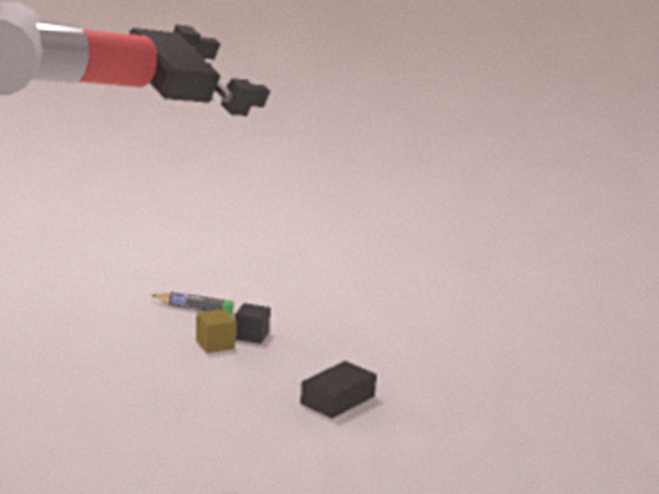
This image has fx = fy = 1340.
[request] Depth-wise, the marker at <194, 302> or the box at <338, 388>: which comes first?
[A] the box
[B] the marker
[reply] [A] the box
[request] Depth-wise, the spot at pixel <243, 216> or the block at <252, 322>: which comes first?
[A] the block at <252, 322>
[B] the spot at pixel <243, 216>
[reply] [A] the block at <252, 322>
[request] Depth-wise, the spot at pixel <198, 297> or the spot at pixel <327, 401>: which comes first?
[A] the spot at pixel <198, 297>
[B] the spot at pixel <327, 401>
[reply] [B] the spot at pixel <327, 401>
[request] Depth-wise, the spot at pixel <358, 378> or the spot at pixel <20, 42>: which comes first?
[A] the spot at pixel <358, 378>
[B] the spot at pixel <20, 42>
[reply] [B] the spot at pixel <20, 42>
